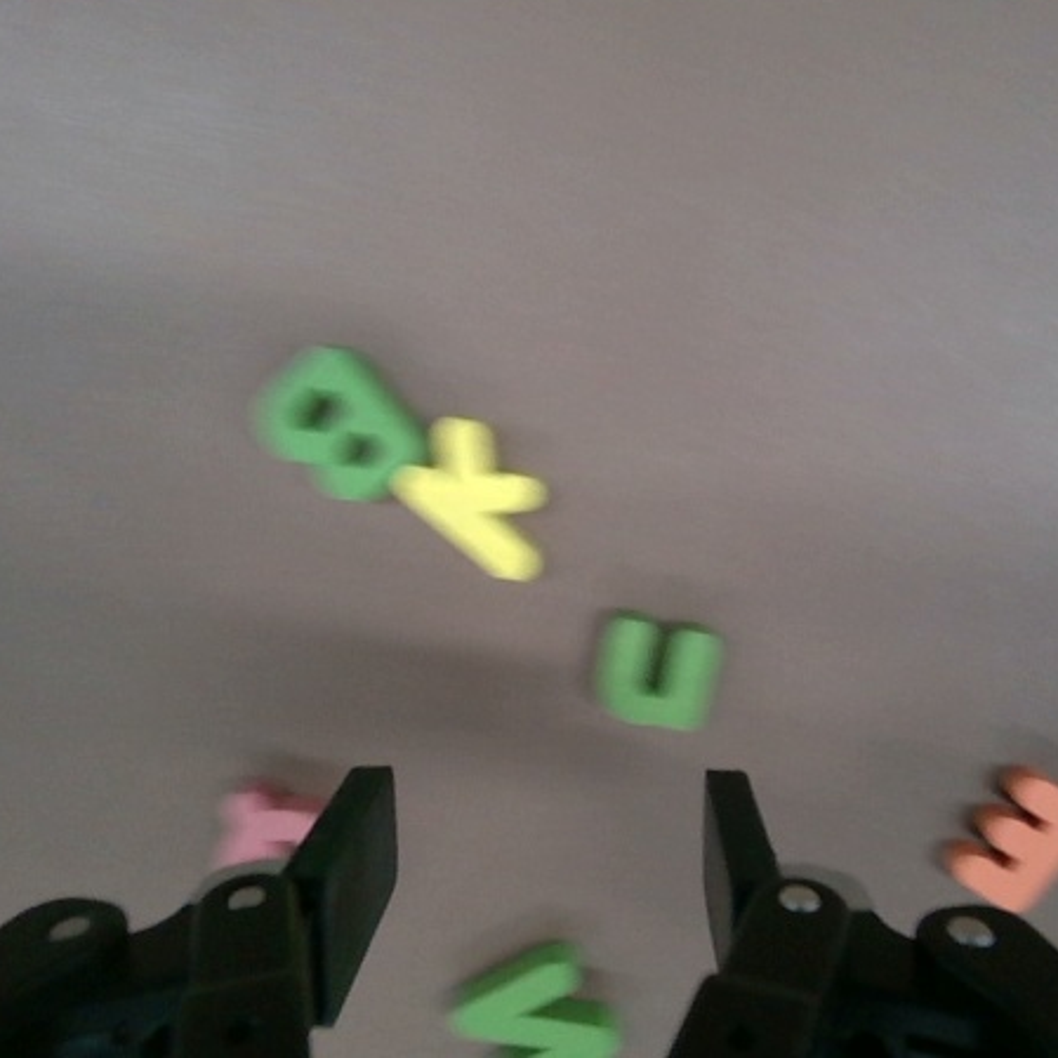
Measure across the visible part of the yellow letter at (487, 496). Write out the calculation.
Real size ≈ 1.9 cm
Edges: (451, 541), (508, 472)
Apparent size = sqrt((508 - 451)^2 + (541 - 472)^2) = 89 px
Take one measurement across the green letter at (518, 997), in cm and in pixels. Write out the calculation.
Real size ≈ 3.4 cm
Edges: (453, 997), (592, 997)
Apparent size = 592 - 453 = 139 px
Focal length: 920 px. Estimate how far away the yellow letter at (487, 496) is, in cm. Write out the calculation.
Distance from the camera = focal length * real size / apparent size = 920 * 1.9 / 89 = 19.6 cm
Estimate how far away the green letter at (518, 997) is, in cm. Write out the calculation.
Distance from the camera = focal length * real size / apparent size = 920 * 3.4 / 139 = 22.5 cm
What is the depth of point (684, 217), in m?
0.196
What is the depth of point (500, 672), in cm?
21.2
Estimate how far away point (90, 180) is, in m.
0.192
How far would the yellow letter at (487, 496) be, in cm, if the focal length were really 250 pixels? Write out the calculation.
Distance from the camera = focal length * real size / apparent size = 250 * 1.9 / 89 = 5.3 cm
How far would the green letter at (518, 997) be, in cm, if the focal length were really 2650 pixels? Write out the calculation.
Distance from the camera = focal length * real size / apparent size = 2650 * 3.4 / 139 = 64.8 cm
